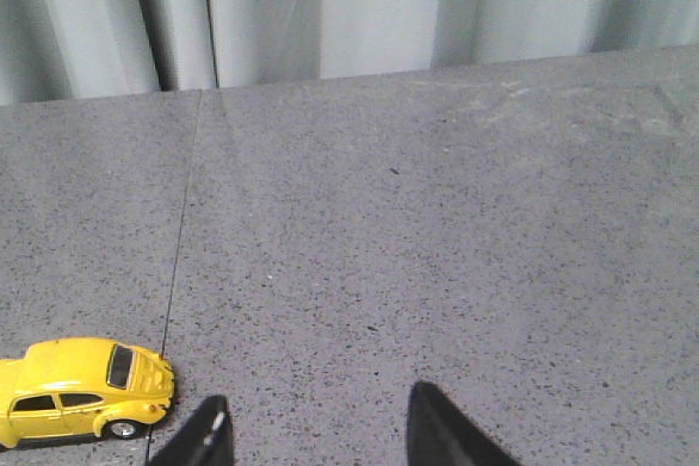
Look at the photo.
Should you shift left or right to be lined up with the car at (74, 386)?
left
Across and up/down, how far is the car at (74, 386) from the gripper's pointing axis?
4.6 in to the left, 3.1 in down
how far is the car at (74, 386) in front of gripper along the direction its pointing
5.7 in
